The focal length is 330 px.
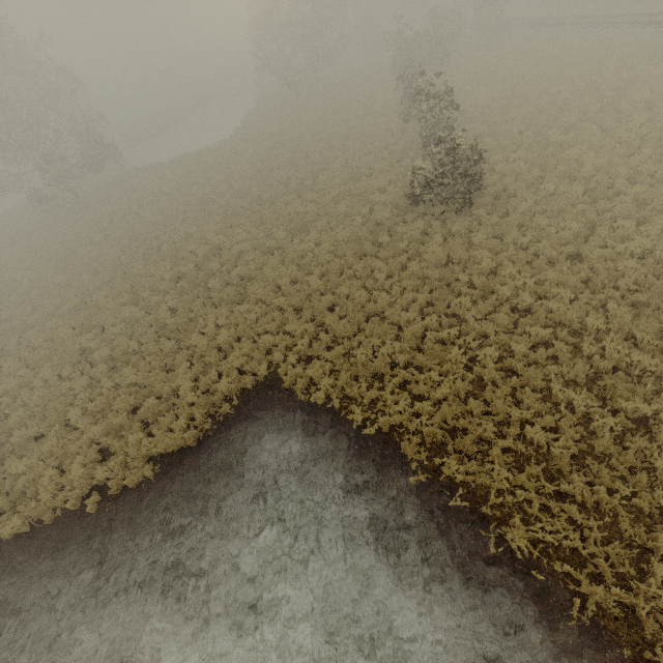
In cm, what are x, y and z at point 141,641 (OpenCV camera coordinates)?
(-422, 688, 735)

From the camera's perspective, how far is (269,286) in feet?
47.1

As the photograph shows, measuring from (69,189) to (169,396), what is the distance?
106 ft

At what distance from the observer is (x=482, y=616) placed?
6.07 m

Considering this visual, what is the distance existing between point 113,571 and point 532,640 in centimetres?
951

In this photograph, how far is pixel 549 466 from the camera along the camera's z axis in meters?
7.27

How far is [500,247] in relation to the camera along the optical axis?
39.6 ft

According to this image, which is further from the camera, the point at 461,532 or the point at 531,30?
the point at 531,30

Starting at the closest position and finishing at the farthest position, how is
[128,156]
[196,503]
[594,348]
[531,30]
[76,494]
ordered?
1. [594,348]
2. [196,503]
3. [76,494]
4. [531,30]
5. [128,156]

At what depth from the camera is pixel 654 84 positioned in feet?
57.1

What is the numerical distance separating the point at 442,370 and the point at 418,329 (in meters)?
1.55

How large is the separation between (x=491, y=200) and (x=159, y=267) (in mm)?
17689

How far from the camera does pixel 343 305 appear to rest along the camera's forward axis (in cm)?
1267

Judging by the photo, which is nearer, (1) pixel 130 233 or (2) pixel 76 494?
(2) pixel 76 494

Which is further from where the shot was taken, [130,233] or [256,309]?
[130,233]

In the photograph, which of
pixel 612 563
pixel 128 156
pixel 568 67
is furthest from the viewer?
pixel 128 156

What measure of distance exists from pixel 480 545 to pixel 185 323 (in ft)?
42.7

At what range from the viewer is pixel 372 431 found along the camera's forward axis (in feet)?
28.6

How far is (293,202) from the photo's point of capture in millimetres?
20484

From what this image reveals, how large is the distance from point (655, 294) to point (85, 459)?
17343 millimetres
